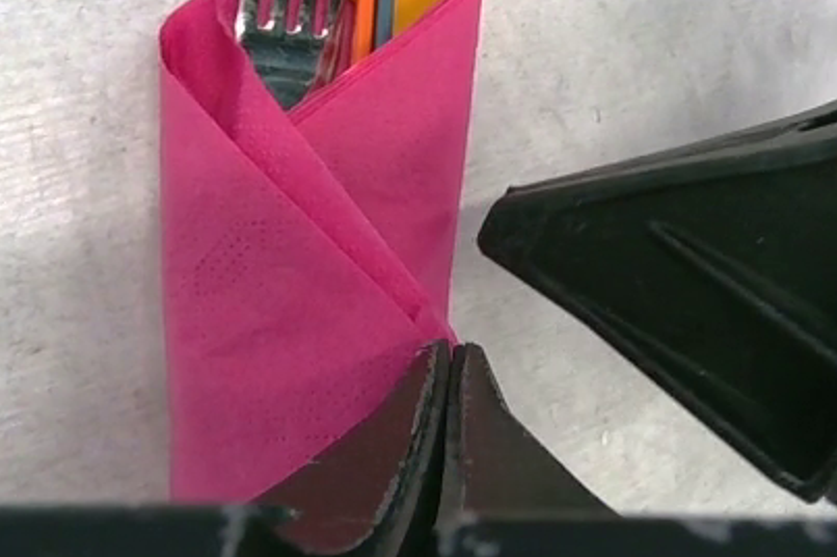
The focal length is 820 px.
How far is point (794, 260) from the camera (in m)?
0.143
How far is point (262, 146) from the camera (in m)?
0.181
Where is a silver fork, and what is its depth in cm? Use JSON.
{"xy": [293, 48], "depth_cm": 20.0}
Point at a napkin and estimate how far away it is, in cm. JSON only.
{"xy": [308, 215], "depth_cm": 17.9}
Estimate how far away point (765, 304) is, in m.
0.147
